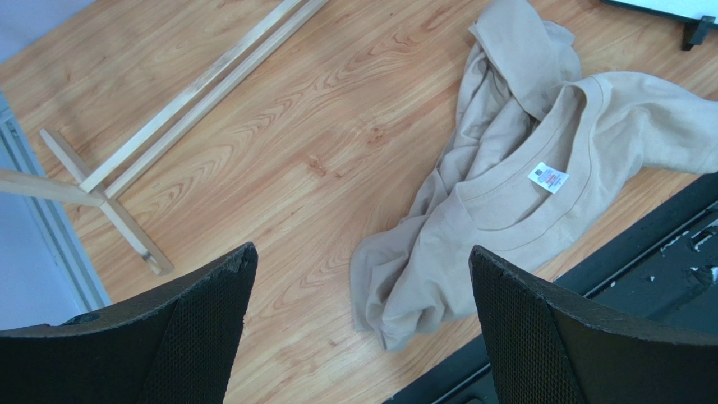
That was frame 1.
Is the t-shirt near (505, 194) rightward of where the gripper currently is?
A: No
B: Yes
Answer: B
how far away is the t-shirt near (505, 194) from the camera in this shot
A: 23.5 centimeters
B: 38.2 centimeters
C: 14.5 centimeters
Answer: B
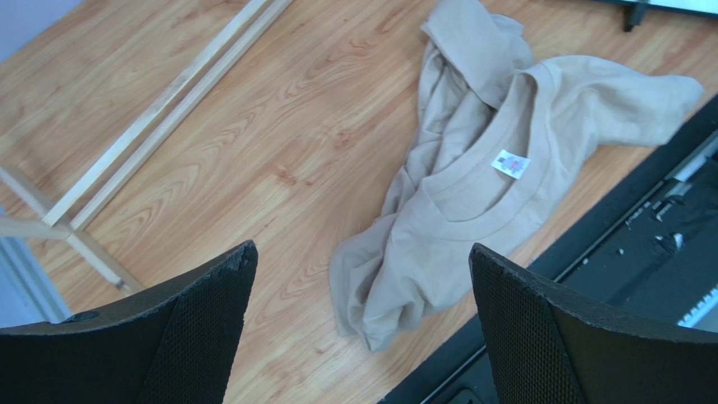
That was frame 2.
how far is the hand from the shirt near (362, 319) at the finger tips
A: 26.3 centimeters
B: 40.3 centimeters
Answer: A
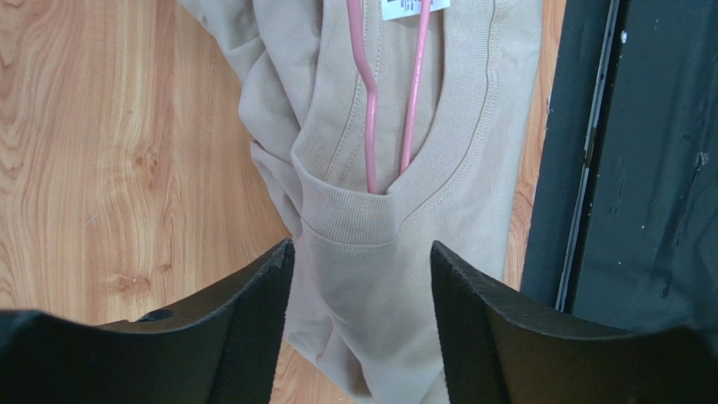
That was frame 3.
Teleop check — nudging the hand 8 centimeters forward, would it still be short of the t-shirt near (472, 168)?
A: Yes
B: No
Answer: B
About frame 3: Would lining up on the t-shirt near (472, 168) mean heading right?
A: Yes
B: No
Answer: A
